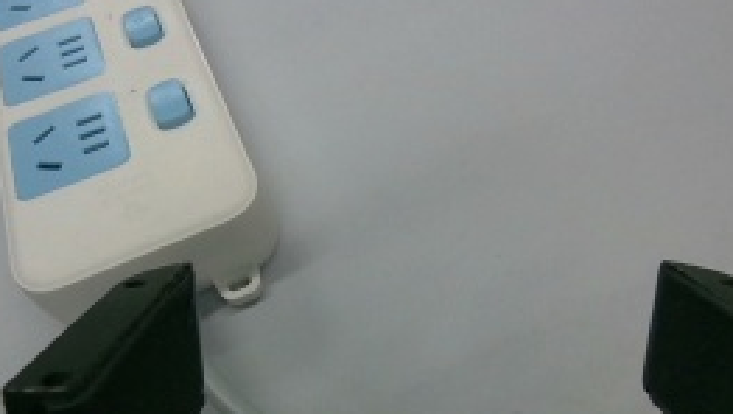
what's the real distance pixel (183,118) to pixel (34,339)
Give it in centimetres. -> Best guess: 8.2cm.
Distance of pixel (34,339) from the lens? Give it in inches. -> Looks like 7.3in.
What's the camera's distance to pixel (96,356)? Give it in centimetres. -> 7.1cm.
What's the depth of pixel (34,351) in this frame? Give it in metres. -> Somewhere near 0.182m.
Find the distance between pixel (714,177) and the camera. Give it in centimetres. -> Maybe 19.6cm.
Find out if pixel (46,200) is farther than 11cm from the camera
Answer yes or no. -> Yes
